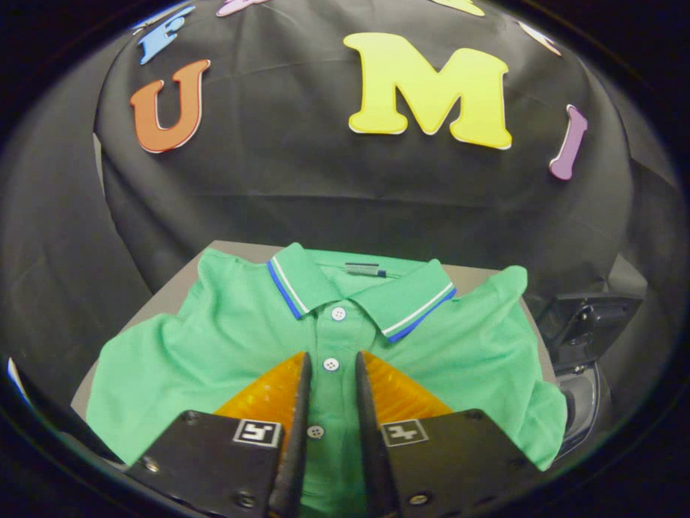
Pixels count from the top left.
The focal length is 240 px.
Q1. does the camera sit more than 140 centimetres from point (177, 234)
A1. Nope.

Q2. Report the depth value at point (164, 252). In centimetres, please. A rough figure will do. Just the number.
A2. 70

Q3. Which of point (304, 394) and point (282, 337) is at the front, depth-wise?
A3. point (304, 394)

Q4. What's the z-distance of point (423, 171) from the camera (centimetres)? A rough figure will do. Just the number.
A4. 48

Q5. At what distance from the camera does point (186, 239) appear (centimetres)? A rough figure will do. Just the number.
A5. 66

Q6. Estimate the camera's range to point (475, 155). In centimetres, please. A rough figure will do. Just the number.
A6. 44

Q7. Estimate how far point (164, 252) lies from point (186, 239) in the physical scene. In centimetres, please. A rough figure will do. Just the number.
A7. 16

